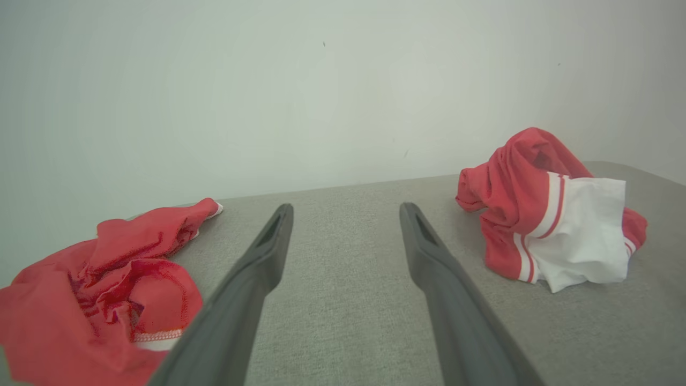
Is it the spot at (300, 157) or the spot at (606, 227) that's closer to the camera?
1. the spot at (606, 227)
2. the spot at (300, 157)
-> 1
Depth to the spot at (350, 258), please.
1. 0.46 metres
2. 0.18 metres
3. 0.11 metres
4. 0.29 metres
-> 4
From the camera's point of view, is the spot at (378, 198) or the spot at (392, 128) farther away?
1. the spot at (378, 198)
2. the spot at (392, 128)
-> 2
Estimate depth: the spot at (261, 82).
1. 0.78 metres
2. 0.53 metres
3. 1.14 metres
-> 2
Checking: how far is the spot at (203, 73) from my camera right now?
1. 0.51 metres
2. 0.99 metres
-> 1
